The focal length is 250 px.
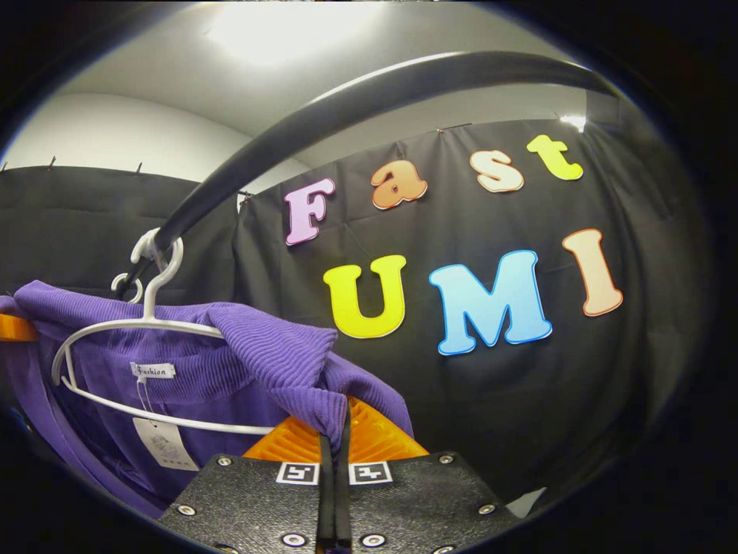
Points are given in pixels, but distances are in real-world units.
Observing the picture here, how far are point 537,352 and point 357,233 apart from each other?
901 millimetres

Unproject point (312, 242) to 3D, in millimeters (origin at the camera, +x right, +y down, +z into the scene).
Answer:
(-271, -190, 1158)

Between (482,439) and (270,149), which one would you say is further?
(482,439)

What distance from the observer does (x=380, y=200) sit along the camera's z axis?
1085mm

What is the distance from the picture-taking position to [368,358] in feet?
2.857

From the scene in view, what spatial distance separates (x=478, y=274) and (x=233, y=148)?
2676mm

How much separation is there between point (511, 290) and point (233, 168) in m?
0.856

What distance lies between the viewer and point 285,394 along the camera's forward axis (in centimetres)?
9.8

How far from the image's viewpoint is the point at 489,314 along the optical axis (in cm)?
75.0

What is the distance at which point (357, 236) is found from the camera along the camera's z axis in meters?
1.073

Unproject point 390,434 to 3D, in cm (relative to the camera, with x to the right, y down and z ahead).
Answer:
(1.3, 7.9, 8.9)

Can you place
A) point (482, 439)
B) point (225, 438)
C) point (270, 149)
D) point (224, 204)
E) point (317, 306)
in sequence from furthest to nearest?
point (224, 204), point (317, 306), point (482, 439), point (225, 438), point (270, 149)

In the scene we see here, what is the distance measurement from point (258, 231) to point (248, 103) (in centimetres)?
197.8

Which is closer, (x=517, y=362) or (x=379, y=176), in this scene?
(x=517, y=362)

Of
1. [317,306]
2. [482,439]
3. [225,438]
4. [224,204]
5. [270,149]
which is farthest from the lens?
[224,204]

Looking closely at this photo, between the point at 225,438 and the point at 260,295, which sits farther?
the point at 260,295

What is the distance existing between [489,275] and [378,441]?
2.730 ft

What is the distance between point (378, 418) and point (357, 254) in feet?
3.167

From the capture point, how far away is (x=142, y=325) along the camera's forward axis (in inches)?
4.87

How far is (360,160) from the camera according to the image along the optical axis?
3.886 ft

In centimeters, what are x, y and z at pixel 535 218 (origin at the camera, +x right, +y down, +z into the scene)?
(64.0, -24.8, 76.0)

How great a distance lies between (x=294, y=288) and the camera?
111.9 cm

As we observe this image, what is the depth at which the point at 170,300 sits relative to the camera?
87.7 cm
